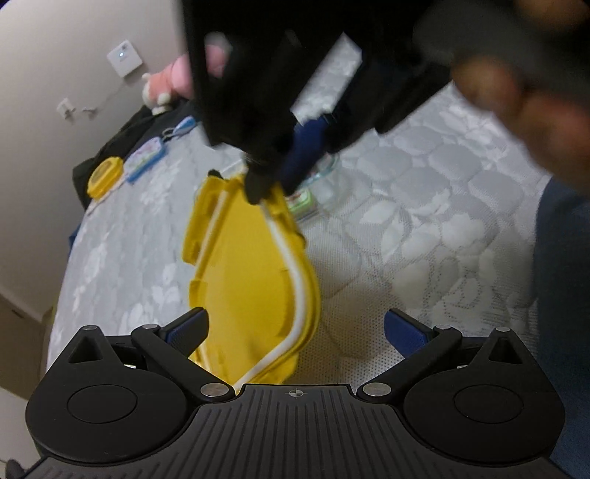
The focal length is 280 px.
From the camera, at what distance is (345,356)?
223 mm

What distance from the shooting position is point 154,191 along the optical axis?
58.8cm

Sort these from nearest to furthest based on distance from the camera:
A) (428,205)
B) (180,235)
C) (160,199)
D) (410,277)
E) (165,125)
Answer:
(410,277), (428,205), (180,235), (160,199), (165,125)

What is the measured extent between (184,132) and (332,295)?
2.405 ft

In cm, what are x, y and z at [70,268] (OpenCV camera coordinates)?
(-62.5, 6.6, 57.3)

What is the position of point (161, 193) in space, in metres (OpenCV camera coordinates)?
(-0.303, -0.116, 0.564)

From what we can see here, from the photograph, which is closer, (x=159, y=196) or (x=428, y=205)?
(x=428, y=205)

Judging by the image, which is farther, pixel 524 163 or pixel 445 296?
pixel 524 163

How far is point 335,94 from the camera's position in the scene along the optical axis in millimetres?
544

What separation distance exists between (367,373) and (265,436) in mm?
186

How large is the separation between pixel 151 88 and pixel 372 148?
3.314 feet

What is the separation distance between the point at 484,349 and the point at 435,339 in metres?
0.02

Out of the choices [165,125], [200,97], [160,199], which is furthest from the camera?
[165,125]

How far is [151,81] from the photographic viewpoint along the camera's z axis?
892mm

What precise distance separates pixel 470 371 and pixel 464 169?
31.2 cm

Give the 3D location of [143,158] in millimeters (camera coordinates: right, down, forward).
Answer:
(-450, -253, 697)

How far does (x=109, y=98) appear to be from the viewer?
3.234 ft

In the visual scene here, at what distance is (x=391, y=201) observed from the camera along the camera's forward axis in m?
0.31

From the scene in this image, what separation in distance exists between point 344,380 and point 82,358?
0.20 metres

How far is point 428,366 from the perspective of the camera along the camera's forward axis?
0.07 meters

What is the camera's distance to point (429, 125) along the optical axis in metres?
0.37

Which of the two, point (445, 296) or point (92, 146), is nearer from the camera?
point (445, 296)

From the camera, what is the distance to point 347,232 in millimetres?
307
